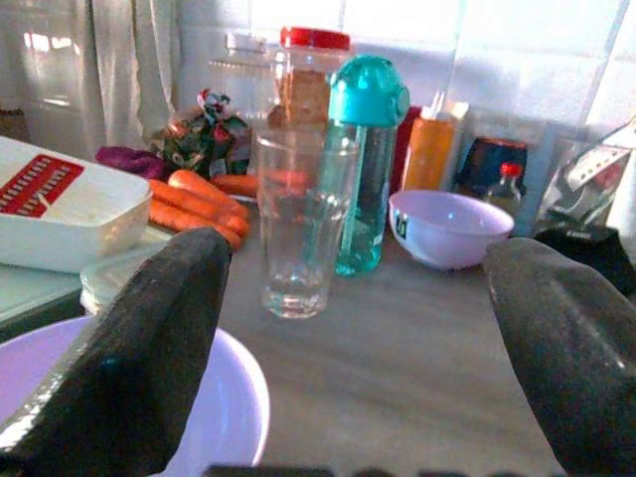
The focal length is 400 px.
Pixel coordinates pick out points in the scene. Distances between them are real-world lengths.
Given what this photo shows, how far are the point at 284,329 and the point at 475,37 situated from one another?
1.572ft

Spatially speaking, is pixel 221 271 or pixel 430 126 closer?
pixel 221 271

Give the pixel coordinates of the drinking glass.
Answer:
(299, 225)

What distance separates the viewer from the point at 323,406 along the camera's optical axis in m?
0.246

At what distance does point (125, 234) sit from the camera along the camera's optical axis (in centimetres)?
32.8

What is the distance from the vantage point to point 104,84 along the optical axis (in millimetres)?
826

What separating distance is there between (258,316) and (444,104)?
35.8 cm

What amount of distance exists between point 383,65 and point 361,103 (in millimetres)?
43

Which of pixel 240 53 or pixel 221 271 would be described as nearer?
pixel 221 271

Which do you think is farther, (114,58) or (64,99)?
(64,99)

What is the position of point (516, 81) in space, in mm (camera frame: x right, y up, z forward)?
(270, 203, 532)

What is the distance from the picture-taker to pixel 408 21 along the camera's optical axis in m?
0.582

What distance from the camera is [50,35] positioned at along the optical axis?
3.008ft

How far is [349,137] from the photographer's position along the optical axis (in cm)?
35.7

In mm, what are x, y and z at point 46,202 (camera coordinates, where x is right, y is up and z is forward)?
(-220, 26, 328)

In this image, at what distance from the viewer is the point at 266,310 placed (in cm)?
33.8

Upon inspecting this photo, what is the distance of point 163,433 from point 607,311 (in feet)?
0.247

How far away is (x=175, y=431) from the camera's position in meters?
0.070
